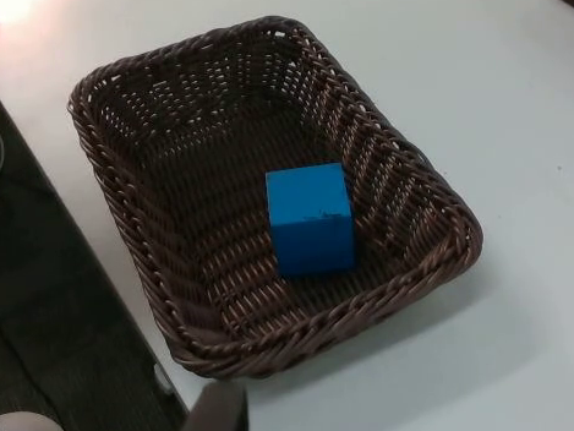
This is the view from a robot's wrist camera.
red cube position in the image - Not in frame
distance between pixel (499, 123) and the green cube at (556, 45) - Can't see any green cube
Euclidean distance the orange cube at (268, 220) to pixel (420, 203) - No orange cube in view
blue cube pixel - (311, 221)
